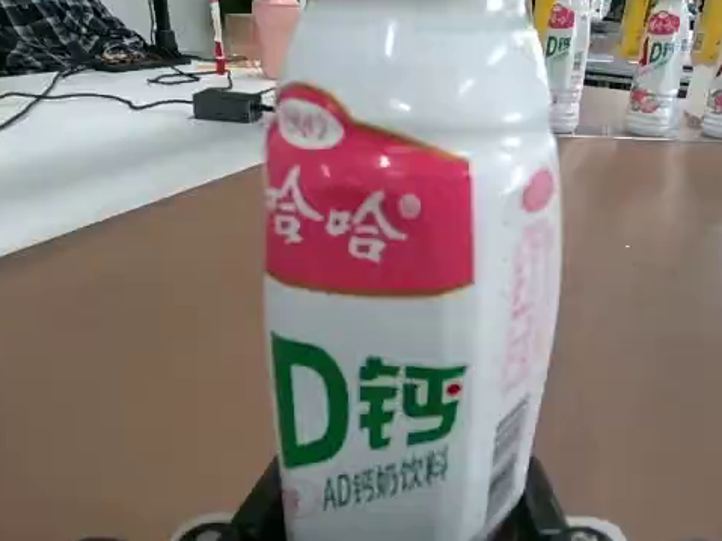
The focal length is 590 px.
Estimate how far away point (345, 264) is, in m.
0.08
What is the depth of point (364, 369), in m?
0.09
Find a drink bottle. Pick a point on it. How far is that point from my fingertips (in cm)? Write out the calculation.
Where the fingertips would meet: pixel (410, 480), depth ≈ 15.6 cm
Drink bottle: pixel (410, 299), depth ≈ 8.5 cm
Forward = object depth − fingertip depth = 8.5 − 15.6 = -7.1 cm
Right of the fingertips ≈ 0.4 cm
Down from the fingertips ≈ -4.9 cm
Distance = √(forward² + right² + down²) = √((-7.1)² + 0.4² + (-4.9)²) = 8.6 cm
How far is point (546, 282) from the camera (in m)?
0.10
